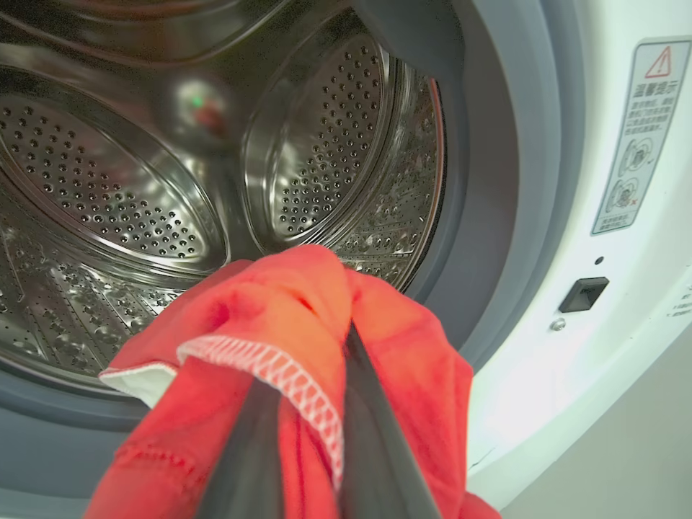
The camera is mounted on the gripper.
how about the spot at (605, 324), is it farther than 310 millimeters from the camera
No
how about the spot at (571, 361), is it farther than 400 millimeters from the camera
No
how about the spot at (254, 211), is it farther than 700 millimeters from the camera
No
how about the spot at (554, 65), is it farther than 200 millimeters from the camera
No
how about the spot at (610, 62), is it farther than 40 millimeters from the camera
Yes
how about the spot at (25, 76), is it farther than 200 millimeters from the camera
Yes
